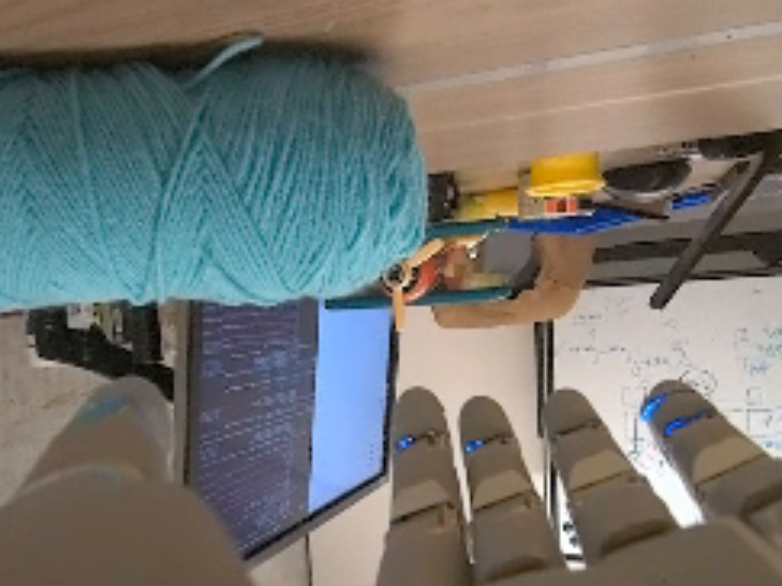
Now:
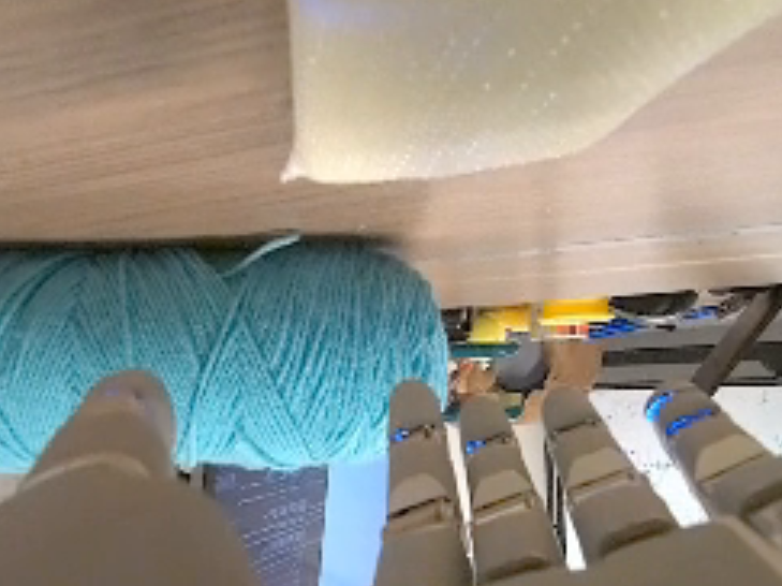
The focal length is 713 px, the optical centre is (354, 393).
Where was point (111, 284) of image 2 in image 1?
[62, 99]
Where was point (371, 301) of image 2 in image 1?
[342, 111]
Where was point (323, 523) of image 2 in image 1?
[312, 413]
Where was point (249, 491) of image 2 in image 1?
[235, 377]
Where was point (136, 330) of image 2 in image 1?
[91, 144]
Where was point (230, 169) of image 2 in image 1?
out of view
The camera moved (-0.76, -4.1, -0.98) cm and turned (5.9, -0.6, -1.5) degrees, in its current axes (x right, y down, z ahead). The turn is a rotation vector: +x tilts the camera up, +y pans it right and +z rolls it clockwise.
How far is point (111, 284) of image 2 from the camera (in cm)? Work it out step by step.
Same point in image 1: (62, 99)
Lens distortion: small, but non-square pixels can throw off triangulation
Depth by eye ≈ 32.4 cm
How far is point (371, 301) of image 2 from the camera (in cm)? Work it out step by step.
Same point in image 1: (342, 111)
Lens distortion: small, but non-square pixels can throw off triangulation
Depth by eye ≈ 33.1 cm
